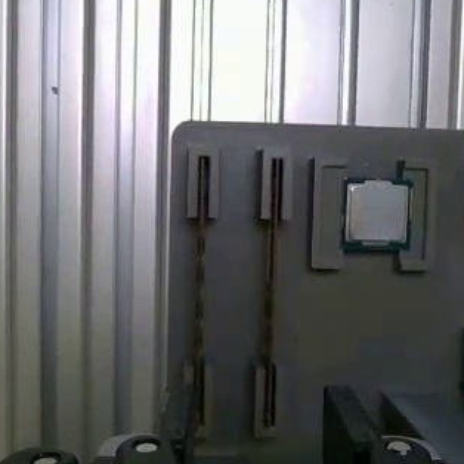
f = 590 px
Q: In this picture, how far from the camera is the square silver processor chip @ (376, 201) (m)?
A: I'd say 0.298m.
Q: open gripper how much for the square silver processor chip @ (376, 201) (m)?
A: roughly 0.033m
